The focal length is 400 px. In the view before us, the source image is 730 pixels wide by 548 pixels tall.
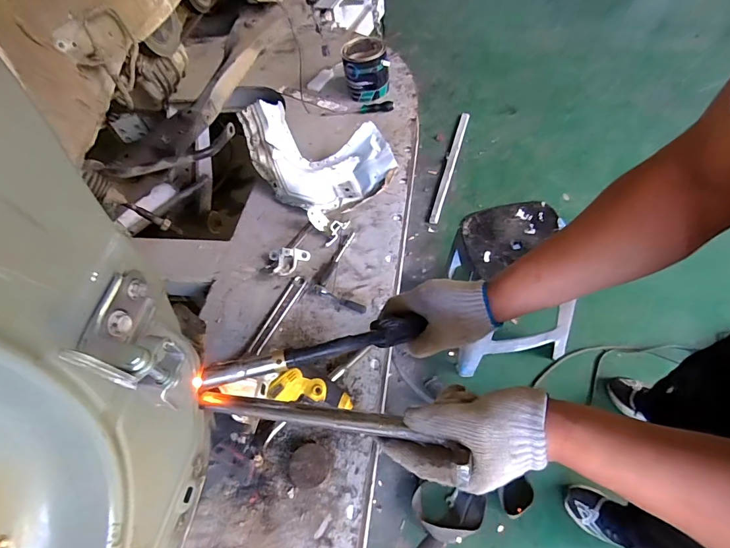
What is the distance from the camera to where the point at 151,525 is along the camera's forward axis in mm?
373

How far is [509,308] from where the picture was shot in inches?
18.40

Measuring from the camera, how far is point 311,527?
73.1 cm

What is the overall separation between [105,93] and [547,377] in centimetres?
137.7

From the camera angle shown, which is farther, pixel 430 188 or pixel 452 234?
pixel 430 188

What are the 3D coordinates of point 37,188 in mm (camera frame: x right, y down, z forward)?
(-208, -54, 255)

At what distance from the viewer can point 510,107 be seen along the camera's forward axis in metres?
2.215

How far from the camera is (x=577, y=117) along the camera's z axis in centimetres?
195.2

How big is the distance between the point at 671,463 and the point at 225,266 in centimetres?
103.1

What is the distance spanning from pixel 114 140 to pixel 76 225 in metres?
1.941

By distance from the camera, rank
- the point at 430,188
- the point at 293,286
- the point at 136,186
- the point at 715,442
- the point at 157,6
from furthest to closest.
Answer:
the point at 430,188, the point at 293,286, the point at 136,186, the point at 157,6, the point at 715,442

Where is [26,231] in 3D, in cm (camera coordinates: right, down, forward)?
(-20.7, -2.6, 24.5)

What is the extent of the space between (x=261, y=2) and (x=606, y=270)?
3.422ft

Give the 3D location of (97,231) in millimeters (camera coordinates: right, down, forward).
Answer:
(-195, -31, 293)

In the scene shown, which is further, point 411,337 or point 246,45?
point 246,45

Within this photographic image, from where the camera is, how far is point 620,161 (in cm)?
189.2

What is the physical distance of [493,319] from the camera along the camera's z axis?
1.552 feet

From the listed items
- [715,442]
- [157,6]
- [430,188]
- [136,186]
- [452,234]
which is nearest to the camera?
[715,442]

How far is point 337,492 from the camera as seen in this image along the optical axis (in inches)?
29.90

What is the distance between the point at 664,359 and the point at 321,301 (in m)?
1.126

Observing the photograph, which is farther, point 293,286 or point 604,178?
point 604,178

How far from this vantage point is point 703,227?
1.241ft

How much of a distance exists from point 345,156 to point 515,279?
0.895m
